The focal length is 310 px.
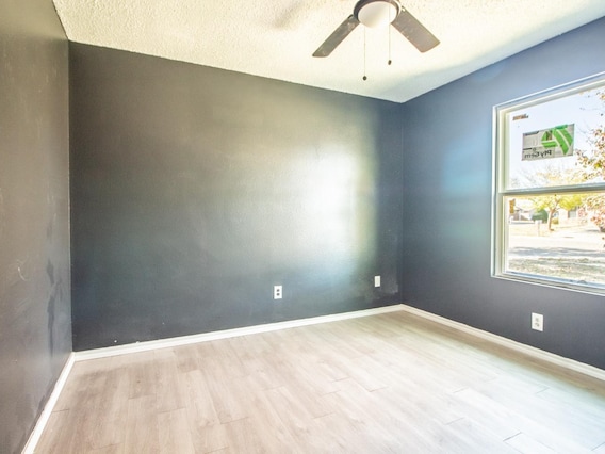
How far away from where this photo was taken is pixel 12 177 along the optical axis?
1.45 m

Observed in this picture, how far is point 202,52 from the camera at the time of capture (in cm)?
270

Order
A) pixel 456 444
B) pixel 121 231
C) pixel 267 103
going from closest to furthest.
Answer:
pixel 456 444 → pixel 121 231 → pixel 267 103

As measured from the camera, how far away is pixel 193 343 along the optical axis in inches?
113

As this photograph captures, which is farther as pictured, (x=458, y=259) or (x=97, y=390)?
(x=458, y=259)

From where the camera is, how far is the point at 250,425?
1.72 metres

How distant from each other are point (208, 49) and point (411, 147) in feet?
8.00

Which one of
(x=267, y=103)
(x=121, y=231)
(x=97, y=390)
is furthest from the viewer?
(x=267, y=103)

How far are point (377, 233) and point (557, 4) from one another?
245 cm

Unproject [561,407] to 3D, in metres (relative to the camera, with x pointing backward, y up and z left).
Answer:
(-1.80, -1.07, -1.54)

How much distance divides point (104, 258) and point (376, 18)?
8.62ft

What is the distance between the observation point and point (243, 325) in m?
3.09

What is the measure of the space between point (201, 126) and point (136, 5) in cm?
99

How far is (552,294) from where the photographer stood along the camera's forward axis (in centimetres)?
241

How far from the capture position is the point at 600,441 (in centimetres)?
152

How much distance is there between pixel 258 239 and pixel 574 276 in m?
2.67

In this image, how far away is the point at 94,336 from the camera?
261 cm

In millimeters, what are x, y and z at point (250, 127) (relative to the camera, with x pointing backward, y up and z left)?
(-3108, 977, 503)

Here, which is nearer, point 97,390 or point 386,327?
point 97,390

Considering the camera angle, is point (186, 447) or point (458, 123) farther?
point (458, 123)

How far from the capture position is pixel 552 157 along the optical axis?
8.09ft

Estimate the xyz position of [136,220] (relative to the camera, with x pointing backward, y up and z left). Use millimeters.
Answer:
(-2731, 59, 1404)

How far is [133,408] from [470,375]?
7.28 ft
